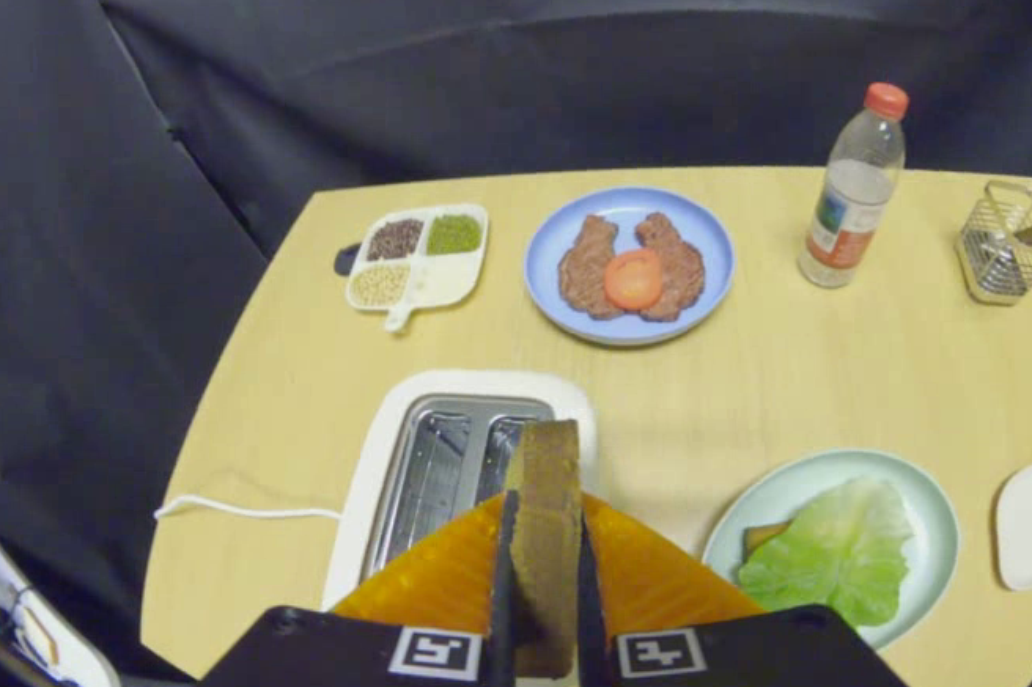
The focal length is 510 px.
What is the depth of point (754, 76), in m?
0.596
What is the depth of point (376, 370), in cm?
45.6
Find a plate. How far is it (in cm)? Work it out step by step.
Pixel: (623, 205)
Edge pixels: (526, 266), (733, 266)
Size in the image = 733 − 526 = 207 px
Actual size ≈ 20.4 cm
Depth = focal length × actual size / size in the image = 510 × 20.4 / 207 = 50.3 cm
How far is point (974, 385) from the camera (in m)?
0.340
